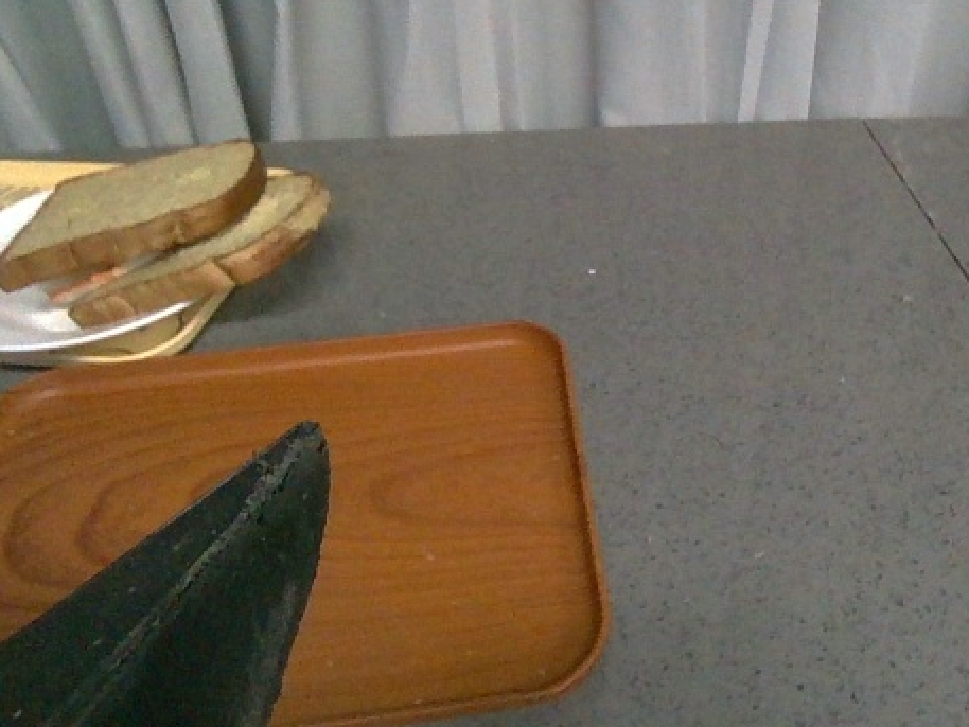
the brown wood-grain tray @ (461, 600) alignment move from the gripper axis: left: 3 inches / down: 9 inches
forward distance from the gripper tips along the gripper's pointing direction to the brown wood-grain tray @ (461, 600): 6 inches
